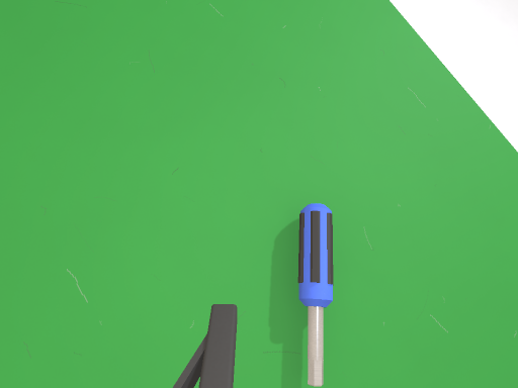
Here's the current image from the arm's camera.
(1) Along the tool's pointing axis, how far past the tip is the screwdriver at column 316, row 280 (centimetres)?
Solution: ~5 centimetres
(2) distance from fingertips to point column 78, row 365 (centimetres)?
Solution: ~12 centimetres
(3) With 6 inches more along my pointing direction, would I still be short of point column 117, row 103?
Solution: No
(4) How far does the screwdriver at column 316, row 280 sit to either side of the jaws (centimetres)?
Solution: 1 centimetre left
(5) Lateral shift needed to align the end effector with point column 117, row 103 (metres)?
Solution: 0.11 metres left
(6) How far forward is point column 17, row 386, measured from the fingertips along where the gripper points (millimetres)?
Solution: ~20 millimetres
